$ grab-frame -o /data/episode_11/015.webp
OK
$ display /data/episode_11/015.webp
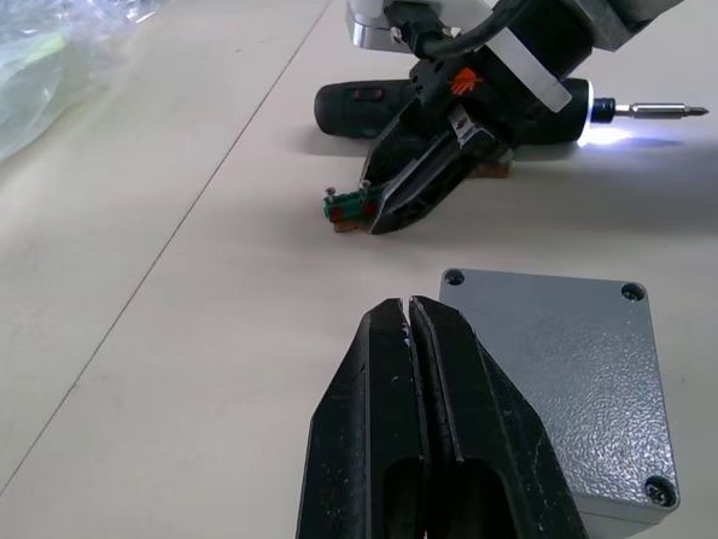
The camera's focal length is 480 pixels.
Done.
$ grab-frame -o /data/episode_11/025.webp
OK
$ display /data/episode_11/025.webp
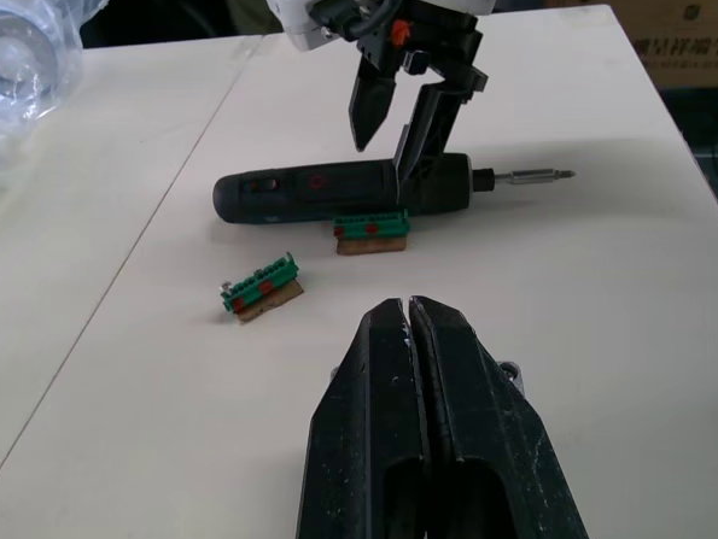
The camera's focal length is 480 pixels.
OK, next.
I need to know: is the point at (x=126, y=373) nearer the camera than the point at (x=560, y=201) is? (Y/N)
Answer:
Y
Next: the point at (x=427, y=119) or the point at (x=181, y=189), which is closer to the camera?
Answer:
point at (x=427, y=119)
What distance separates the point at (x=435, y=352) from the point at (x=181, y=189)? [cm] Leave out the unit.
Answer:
36.4
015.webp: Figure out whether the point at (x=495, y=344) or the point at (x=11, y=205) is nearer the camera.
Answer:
point at (x=495, y=344)
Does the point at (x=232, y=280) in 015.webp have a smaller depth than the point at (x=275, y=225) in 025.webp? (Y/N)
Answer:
Y
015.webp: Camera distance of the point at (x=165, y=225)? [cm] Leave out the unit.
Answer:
31.5
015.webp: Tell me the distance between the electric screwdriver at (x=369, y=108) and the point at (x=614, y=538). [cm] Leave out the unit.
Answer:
25.6
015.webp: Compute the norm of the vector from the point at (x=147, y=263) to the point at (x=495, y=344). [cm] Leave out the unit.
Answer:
22.6
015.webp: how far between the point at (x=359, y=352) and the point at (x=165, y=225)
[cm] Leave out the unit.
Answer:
27.5
